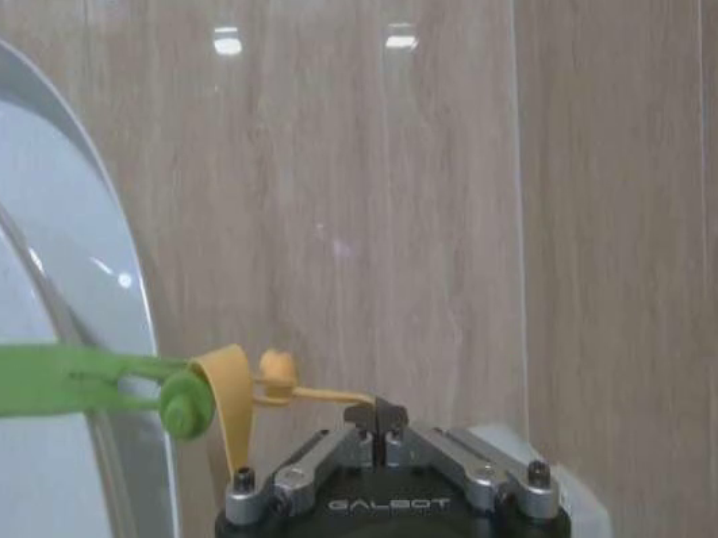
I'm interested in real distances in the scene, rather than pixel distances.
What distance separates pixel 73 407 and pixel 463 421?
42.0 centimetres

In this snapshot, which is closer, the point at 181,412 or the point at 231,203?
the point at 181,412

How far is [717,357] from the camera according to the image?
1.019ft

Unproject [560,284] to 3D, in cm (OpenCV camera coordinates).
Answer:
(22.8, 1.3, 49.6)

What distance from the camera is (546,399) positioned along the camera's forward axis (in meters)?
0.511

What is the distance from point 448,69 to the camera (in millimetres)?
530

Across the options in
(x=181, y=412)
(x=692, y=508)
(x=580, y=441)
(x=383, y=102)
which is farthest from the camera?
(x=383, y=102)

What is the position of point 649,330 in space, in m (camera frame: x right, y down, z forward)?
(0.251, 0.040, 0.375)

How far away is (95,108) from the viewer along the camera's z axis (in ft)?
1.612

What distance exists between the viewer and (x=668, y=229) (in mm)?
353

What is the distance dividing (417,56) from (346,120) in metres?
0.104

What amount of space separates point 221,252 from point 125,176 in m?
0.124

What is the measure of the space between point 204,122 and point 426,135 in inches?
10.08

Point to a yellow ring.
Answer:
(227, 392)

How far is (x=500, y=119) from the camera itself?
532 mm

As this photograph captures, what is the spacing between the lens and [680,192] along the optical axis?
34.0cm

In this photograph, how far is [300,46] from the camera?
515 millimetres

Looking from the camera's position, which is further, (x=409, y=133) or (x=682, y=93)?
(x=409, y=133)
